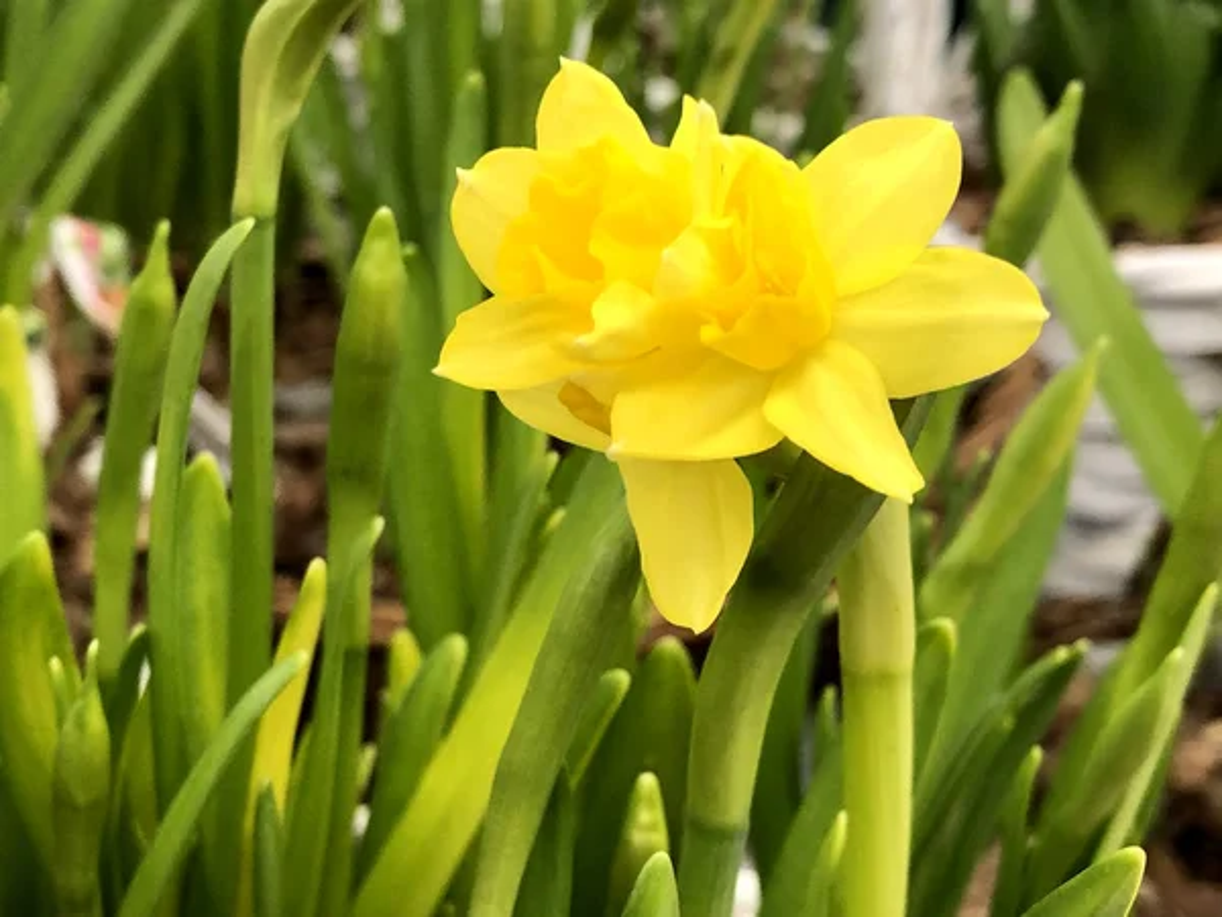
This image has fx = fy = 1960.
[request] How wide does the yellow petal seen at x=943, y=320 measure in mm? Return JSON.
[reply] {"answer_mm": 12}
[request] For the yellow daffodil flower seen at x=724, y=306, is its width over 20 millimeters? Return JSON.
[reply] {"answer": true}
